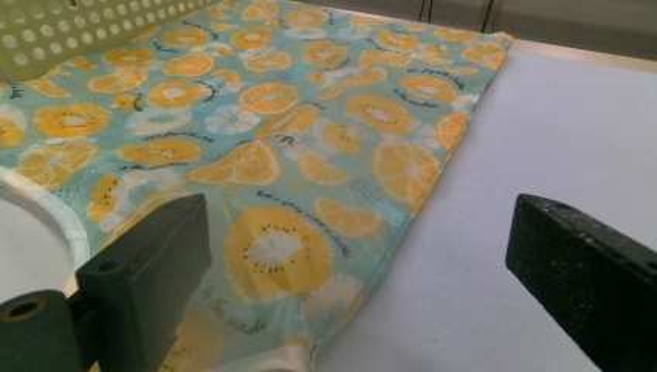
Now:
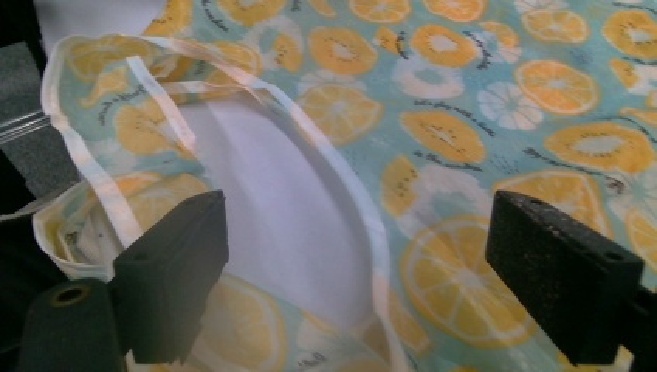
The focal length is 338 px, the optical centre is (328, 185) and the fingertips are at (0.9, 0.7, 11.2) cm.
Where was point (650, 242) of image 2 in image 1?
[316, 168]
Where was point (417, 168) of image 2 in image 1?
[119, 177]
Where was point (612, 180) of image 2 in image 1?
[282, 136]
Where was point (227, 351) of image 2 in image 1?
out of view
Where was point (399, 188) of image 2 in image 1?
[104, 199]
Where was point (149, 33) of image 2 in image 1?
out of view
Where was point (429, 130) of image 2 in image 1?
[147, 152]
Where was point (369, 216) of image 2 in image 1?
[73, 230]
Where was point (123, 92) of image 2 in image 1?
out of view
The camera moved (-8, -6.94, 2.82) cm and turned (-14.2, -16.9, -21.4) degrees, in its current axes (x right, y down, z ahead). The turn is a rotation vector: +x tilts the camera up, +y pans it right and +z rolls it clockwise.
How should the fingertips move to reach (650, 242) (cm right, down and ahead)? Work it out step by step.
Match in image 1: (316, 168)
Lens distortion: small
With the camera's turn undone = (316, 168) rotated by (14.2, 16.9, 21.4) degrees = (442, 96)
Disparity in x = 442 - 650 = -208 px
Pixels from centre = 442 - 328 = 114 px
Depth = (focal length * move right - pixels from centre * move ahead) / disparity = (338 * (-8) - 114 * 2.82) / (-208) = (-2704 - 321.48) / (-208) = -3025.48 / (-208) = 14.5 cm
Right of the camera = (x - centre x) * depth / focal length = (650 - 328) * 14.5 / 338 = 13.8 cm
Down from the camera = (y - centre y) * depth / focal length = (242 - 185) * 14.5 / 338 = 2.4 cm
Offset = (right, down, depth) - fingertips = (13.8, 2.4, 14.5) - (0.9, 0.7, 11.2) = (12.9, 1.7, 3.3) cm
Between the fingers? no
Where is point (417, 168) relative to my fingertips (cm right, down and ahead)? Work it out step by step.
Match in image 1: (119, 177)
Lens distortion: small
With the camera's turn undone = (119, 177) rotated by (14.2, 16.9, 21.4) degrees = (259, 44)
Disparity in x = 259 - 417 = -158 px
Pixels from centre = 259 - 328 = -69 px
Depth = (focal length * move right - pixels from centre * move ahead) / disparity = (338 * (-8) - (-69) * 2.82) / (-158) = (-2704 - (-194.58)) / (-158) = -2509.42 / (-158) = 15.9 cm
Right of the camera = (x - centre x) * depth / focal length = (417 - 328) * 15.9 / 338 = 4.2 cm
Down from the camera = (y - centre y) * depth / focal length = (168 - 185) * 15.9 / 338 = -0.8 cm
Offset = (right, down, depth) - fingertips = (4.2, -0.8, 15.9) - (0.9, 0.7, 11.2) = (3.3, -1.5, 4.7) cm
Between the fingers? no
